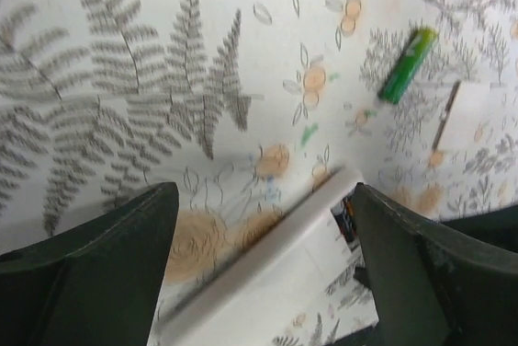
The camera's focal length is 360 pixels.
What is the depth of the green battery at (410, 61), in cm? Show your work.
True span ≈ 4.3 cm
Opposite edges: (387, 101), (429, 29)
Span in pixels = √((429 − 387)² + (101 − 29)²) = 83 px
Depth = focal length × true span / span in pixels = 360 × 4.3 / 83 = 18.7 cm
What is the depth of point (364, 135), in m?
0.202
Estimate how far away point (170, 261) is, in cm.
16.5
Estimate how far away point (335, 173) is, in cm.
20.1
